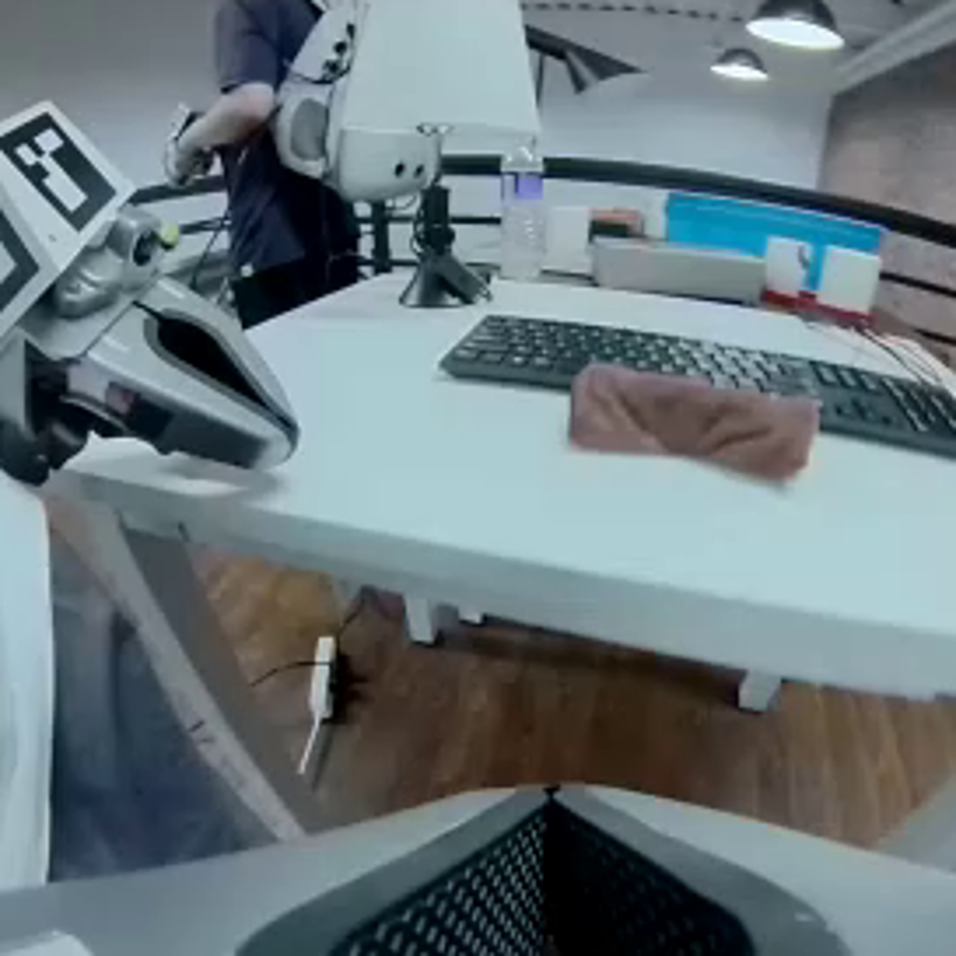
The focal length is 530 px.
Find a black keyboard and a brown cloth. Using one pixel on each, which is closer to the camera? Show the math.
Black keyboard: pixel (530, 351), depth ≈ 40.0 cm
Brown cloth: pixel (625, 407), depth ≈ 30.9 cm
Compare the depths: 30.9 < 40.0
Answer: brown cloth
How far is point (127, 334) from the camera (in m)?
0.191
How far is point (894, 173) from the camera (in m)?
3.265
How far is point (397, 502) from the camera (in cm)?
25.8
